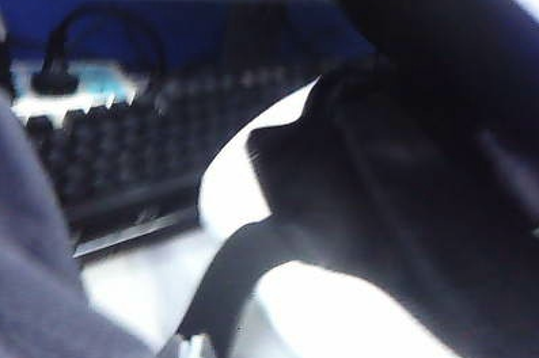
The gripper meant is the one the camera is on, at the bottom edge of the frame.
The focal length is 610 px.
<question>The black keyboard at [124, 163] is on the left or the right of the end effector?</question>
<answer>left</answer>
<question>how much further does the gripper need to advance to be level with the black keyboard at [124, 163]</question>
<answer>28.0 cm</answer>
